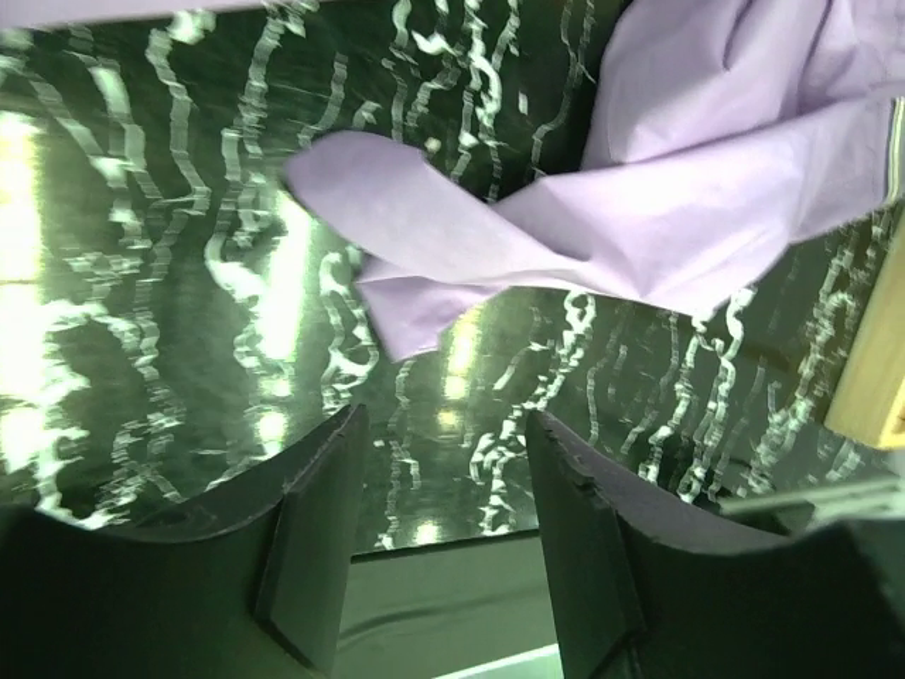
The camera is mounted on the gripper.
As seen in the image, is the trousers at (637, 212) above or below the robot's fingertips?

above

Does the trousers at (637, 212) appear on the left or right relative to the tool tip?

right

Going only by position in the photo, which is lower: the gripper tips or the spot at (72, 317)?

the gripper tips

